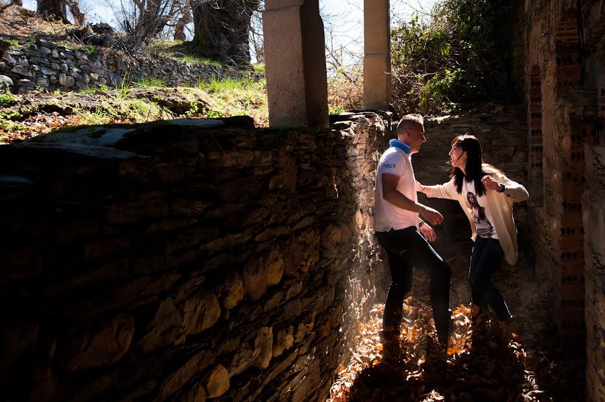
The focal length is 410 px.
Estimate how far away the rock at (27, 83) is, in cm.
765.6
